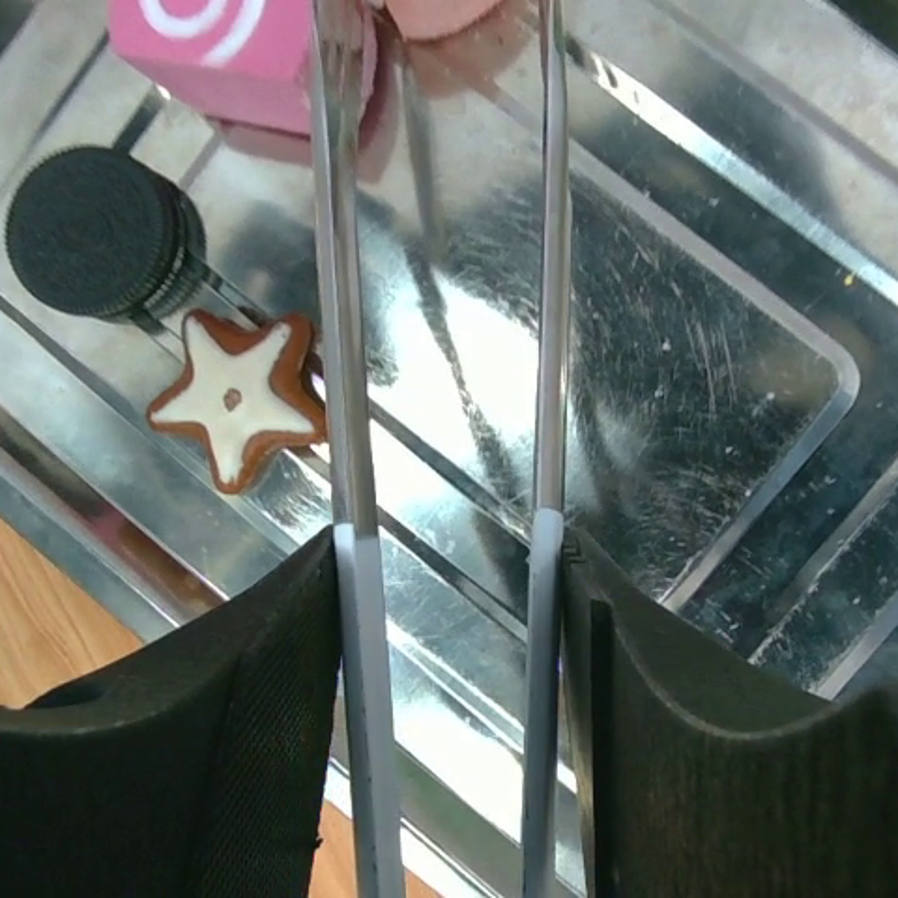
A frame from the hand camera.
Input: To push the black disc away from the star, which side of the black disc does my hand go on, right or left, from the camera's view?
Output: right
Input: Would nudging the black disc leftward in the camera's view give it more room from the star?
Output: yes
